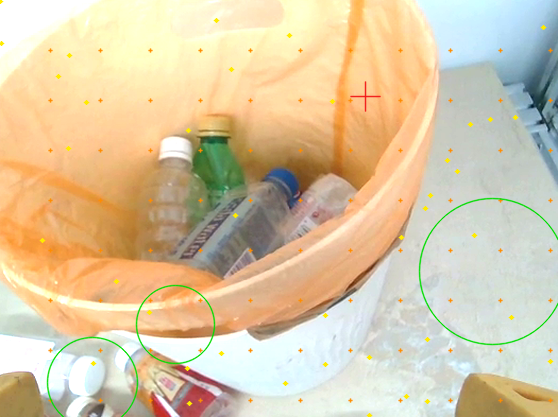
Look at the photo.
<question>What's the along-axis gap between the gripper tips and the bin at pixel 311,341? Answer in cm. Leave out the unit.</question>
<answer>14</answer>
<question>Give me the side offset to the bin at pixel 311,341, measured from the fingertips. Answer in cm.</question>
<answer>right by 4</answer>
